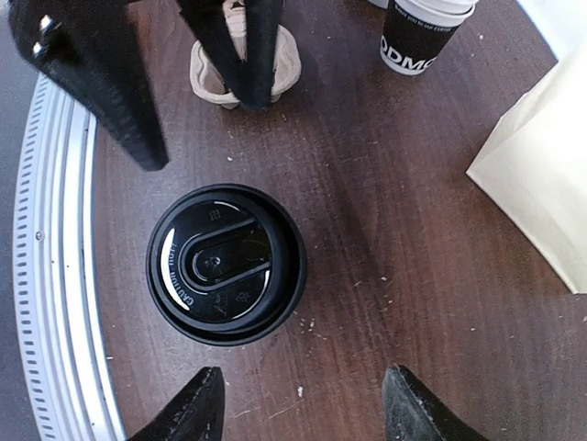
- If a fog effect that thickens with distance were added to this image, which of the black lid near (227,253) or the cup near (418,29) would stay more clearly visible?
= the black lid
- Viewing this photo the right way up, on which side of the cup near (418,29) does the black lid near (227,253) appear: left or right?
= left
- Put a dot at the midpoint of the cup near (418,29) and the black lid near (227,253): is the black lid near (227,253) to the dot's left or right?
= left
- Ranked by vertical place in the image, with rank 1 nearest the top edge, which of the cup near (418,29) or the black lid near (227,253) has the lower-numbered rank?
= the cup
